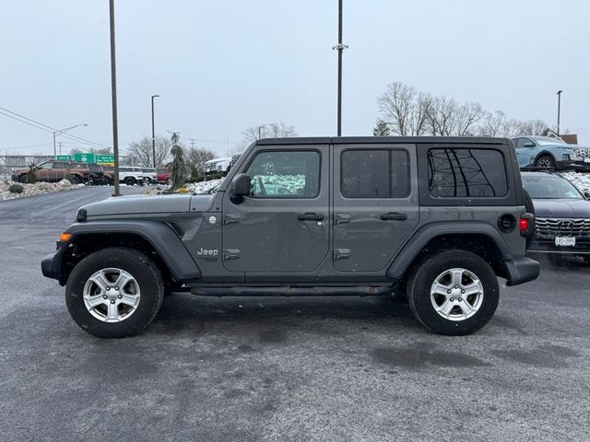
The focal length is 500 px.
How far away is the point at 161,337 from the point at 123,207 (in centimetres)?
132

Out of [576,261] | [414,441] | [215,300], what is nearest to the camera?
[414,441]

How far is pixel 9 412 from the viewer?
3.32 meters

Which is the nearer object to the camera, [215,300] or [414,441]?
[414,441]

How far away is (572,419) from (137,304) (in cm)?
364

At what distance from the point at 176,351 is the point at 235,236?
1.18m

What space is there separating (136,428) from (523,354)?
10.7 ft

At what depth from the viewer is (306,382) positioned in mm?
3811

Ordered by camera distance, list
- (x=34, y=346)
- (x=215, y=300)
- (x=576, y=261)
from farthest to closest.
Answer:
(x=576, y=261), (x=215, y=300), (x=34, y=346)

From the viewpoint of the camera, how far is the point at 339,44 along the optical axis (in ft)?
50.8

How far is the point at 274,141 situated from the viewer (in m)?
4.95

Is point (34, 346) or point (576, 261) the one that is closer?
point (34, 346)

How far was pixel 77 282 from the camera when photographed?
15.4 ft

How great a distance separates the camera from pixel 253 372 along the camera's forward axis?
4.02 meters

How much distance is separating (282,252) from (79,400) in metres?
2.14

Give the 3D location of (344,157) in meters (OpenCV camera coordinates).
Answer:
(0.48, -0.62, 4.92)

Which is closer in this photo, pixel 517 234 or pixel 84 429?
pixel 84 429

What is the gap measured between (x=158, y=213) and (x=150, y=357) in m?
1.34

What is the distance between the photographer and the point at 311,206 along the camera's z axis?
15.8 feet

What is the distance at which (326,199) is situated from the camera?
4840 millimetres

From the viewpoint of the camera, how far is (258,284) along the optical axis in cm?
491

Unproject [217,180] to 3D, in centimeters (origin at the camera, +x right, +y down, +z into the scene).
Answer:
(-421, -222, 2714)

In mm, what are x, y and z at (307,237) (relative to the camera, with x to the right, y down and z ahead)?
(120, 155, 4824)
